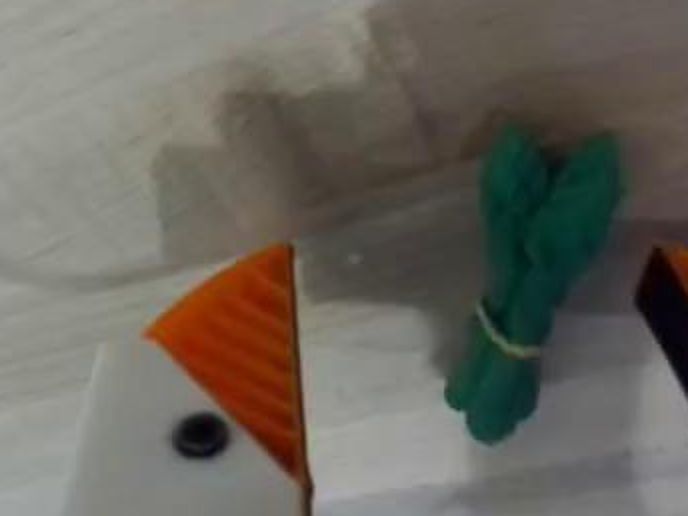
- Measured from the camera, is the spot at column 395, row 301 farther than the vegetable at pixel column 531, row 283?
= yes
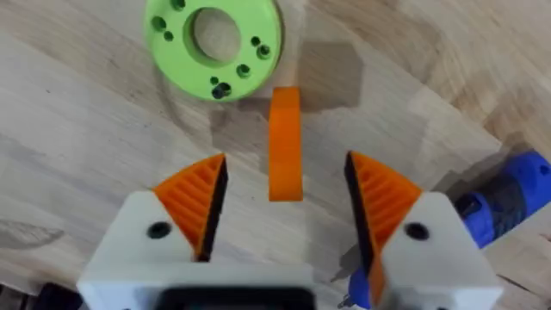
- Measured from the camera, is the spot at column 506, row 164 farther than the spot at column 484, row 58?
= yes
